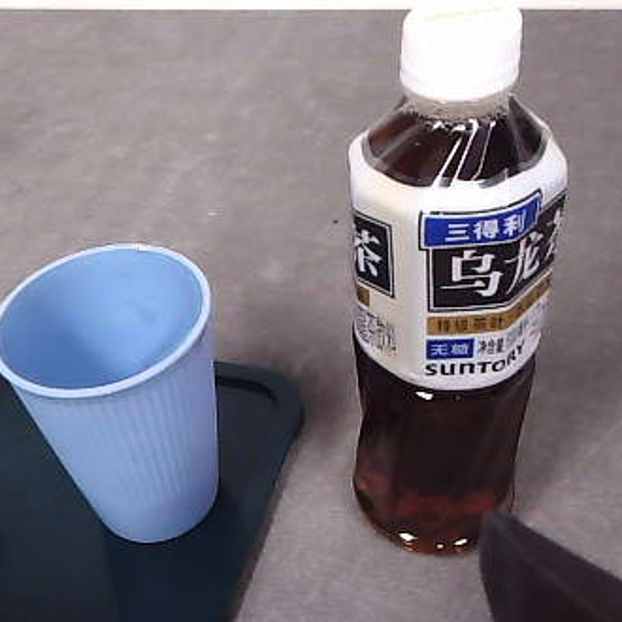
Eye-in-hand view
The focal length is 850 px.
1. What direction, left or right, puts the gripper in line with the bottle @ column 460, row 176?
Right.
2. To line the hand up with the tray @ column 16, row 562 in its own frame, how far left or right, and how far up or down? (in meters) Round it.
0.08 meters left / 0.15 meters down.
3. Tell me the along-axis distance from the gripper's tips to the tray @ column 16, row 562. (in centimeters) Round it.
20 centimeters.
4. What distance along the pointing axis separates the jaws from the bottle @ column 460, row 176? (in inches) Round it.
5 inches.
